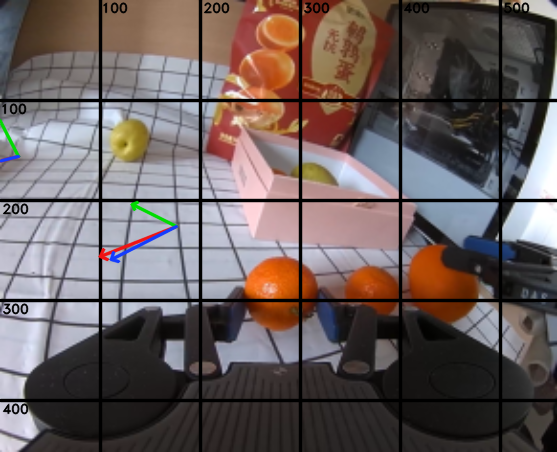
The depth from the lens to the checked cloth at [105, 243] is 7.0 inches.
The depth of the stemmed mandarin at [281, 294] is 4.9 inches.
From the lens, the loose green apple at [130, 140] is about 11.6 inches away.
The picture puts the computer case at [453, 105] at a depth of 12.6 inches.
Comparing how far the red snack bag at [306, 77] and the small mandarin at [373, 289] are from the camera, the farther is the red snack bag.
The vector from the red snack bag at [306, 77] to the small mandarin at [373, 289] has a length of 13.5 inches.
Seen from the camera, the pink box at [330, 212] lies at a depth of 10.0 inches.
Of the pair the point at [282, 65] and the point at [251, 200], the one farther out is the point at [282, 65].
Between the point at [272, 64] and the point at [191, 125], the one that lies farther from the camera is the point at [191, 125].
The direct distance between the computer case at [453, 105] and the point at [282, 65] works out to 11.2 inches.
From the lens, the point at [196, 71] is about 15.4 inches away.
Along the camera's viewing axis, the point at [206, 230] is 9.4 inches out.
